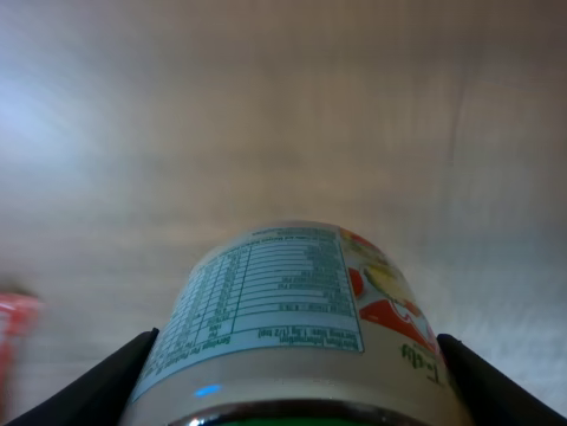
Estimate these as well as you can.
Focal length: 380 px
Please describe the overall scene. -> A rounded container with a printed label sits at the bottom of the view, between dark gripper fingers. Behind it is a blurry brownish-grey surface with a bright patch on the left. Part of a red object shows at the left edge.
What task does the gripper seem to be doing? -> Gripping or holding a labelled container
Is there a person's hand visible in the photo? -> No, no person's hand is visible.
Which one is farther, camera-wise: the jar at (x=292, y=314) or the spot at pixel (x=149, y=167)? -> the spot at pixel (x=149, y=167)
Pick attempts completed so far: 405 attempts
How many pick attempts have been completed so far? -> So far, 405 attempts have been completed.
